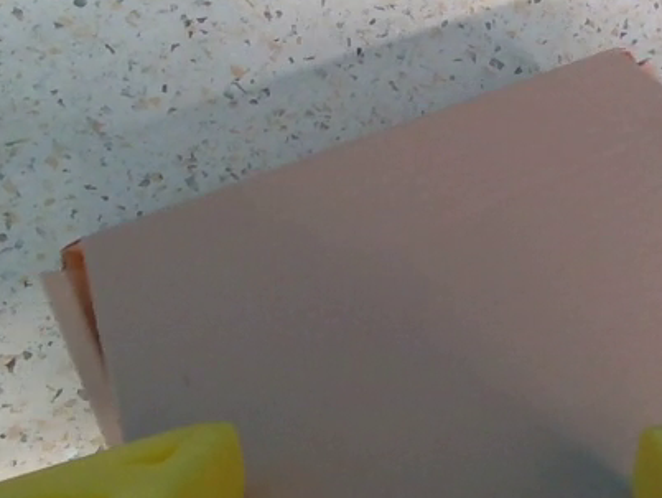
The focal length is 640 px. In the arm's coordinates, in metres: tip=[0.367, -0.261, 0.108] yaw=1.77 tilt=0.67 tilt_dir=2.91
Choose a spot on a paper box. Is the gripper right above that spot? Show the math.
Paper box: pixel (440, 317)
Spot straight below the gripper: (423, 448)
Gap right in the picture ≈ 0.007 m
Gap up in the picture ≈ 0.020 m
Picture right, in the arm's axes = (cos(yaw), sin(yaw)) = (cos(1.77), sin(1.77)) = (-0.198, 0.980)
Picture up, in the arm's axes = (-sin(yaw), cos(yaw)) = (-0.980, -0.198)
Move = gap right × picture right + gap up × picture up = 0.007 × (-0.198, 0.980) + 0.020 × (-0.980, -0.198) = (-0.021, 0.003) m
Goal = tip + move = (0.367, -0.261) + (-0.021, 0.003) = (0.346, -0.258) m
Distance to move = √((-0.021)² + 0.003²) = 0.021 m
Lined up (within 0.02 m)? 0.021 ≥ 0.02, so no
